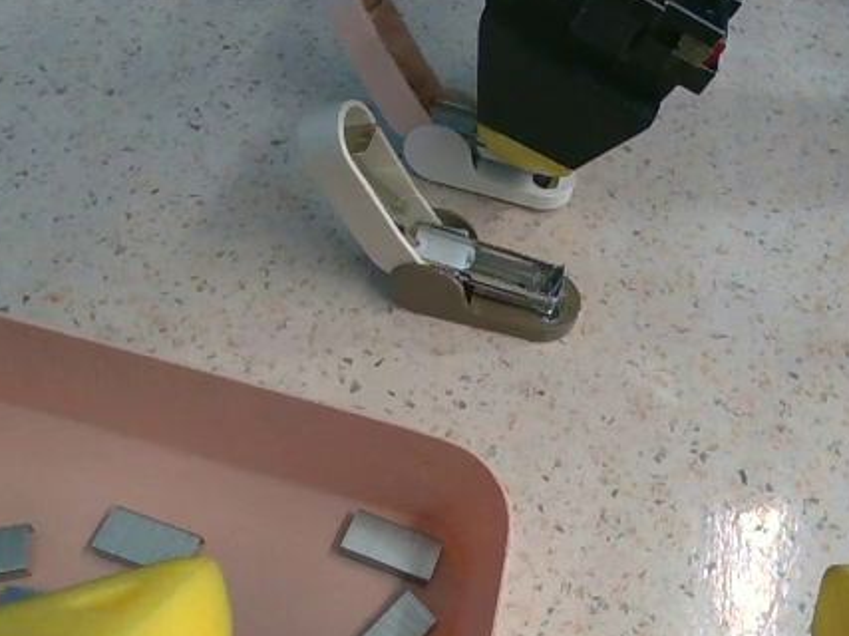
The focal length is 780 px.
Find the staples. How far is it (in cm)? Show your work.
Position in the image: (388, 545)
Edge pixels: (345, 529), (436, 564)
Apparent span = √((436 − 345)² + (564 − 529)²) = 97 px
Physical span ≈ 2.7 cm
Depth = focal length × physical span / apparent span = 780 × 2.7 / 97 = 21.7 cm
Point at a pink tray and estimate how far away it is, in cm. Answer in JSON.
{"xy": [269, 444], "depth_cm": 21.3}
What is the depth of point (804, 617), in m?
0.233
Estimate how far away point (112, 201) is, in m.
0.272
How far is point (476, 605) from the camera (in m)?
0.196
